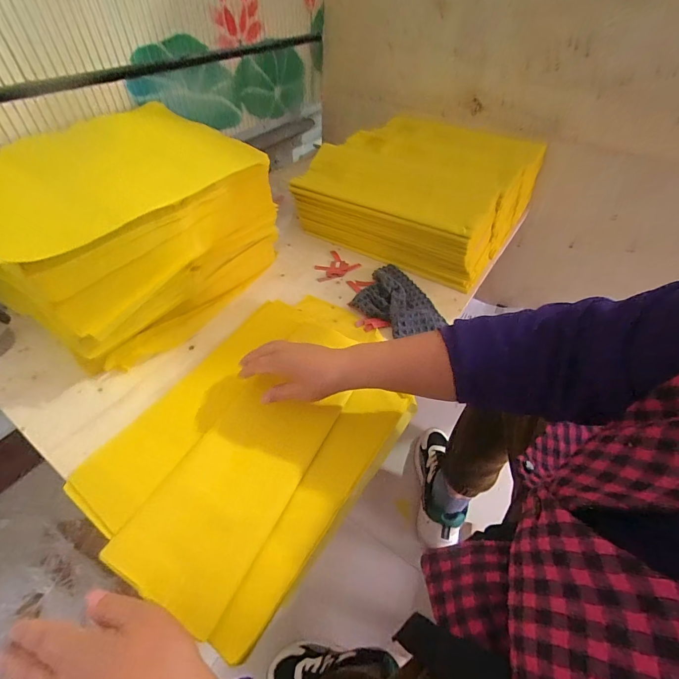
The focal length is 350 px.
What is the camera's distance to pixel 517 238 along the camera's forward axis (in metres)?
0.92

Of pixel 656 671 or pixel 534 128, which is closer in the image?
pixel 656 671

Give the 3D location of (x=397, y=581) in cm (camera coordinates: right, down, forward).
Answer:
(11.4, 47.4, 68.9)

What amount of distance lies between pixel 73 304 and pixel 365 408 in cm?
36.8

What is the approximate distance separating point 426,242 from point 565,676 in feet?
1.78

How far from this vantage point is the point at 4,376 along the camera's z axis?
50.1cm

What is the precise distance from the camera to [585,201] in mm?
808

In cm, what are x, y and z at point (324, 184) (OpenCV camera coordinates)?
(-3.0, -31.1, 70.5)

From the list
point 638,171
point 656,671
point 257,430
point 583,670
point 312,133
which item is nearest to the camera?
point 656,671

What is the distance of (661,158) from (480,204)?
1.153 ft

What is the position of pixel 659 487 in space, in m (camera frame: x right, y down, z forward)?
(0.185, 0.085, 0.203)

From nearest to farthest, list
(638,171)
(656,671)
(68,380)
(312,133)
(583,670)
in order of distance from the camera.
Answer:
(656,671) < (583,670) < (68,380) < (638,171) < (312,133)

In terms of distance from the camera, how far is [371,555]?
0.71 m

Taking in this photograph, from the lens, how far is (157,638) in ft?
0.79

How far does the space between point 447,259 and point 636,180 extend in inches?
20.21

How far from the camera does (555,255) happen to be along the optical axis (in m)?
0.89

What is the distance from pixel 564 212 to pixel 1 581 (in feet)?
4.59

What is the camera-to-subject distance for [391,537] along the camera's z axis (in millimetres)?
739

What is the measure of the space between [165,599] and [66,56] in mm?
723

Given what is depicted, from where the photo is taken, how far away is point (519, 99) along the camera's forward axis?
78.5 centimetres

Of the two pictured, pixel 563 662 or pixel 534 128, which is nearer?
pixel 563 662

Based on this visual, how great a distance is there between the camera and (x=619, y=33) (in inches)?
26.75

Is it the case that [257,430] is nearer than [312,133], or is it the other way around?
[257,430]
